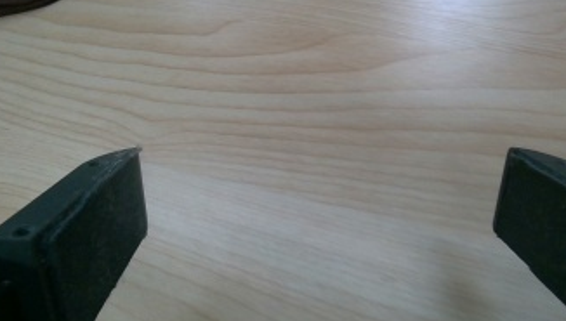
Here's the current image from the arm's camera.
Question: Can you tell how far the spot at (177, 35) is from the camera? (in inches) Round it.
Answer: Somewhere near 7 in.

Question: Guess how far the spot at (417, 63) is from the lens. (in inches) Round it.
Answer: The spot at (417, 63) sits about 6 in away.

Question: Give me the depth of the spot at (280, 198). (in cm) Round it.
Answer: The camera is 13 cm from the spot at (280, 198).

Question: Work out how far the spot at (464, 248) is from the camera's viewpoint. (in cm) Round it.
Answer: The depth is 12 cm.

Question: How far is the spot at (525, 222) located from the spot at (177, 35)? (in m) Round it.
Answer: Estimated: 0.16 m.

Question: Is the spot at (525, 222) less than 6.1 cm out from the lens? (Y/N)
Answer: N.

